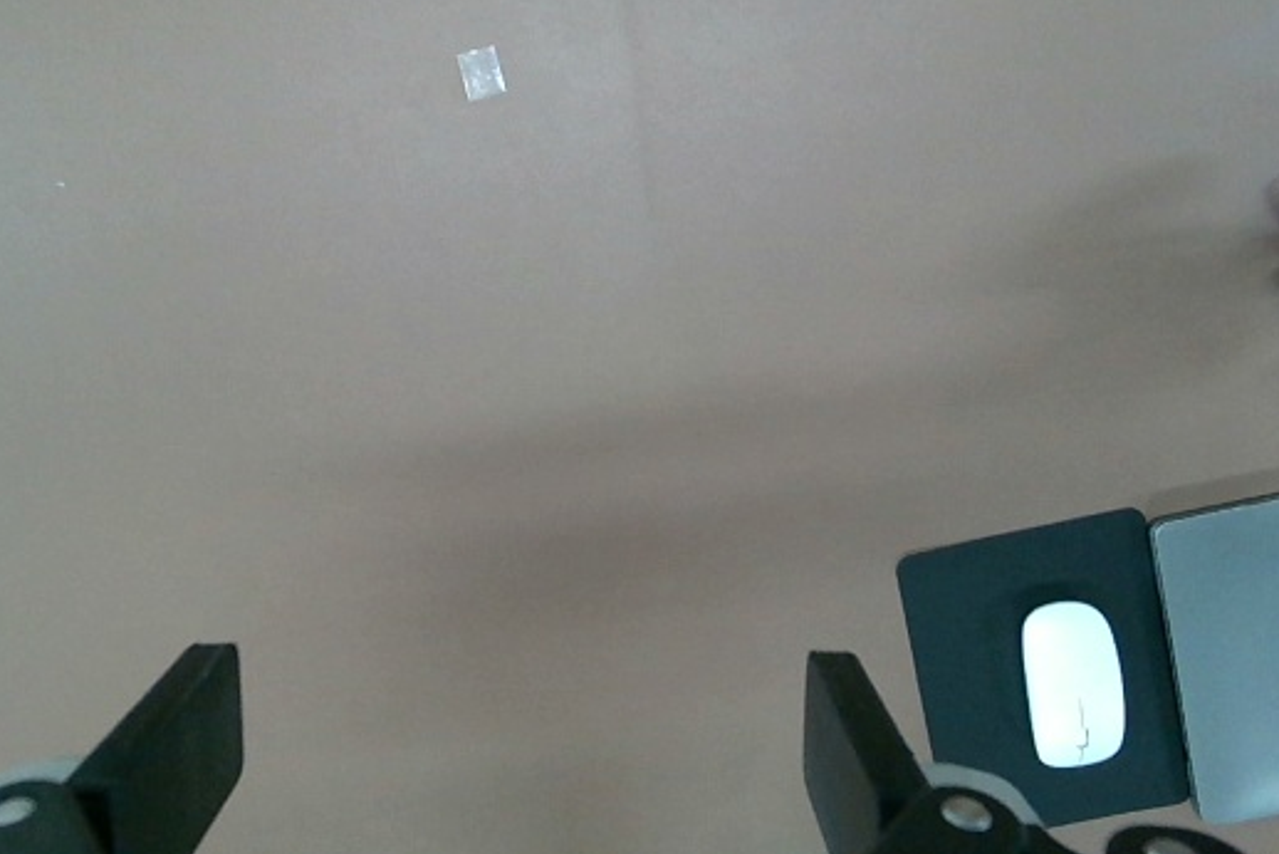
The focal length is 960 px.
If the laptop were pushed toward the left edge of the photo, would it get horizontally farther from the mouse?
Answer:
No
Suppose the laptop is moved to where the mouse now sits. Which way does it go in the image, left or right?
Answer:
Left
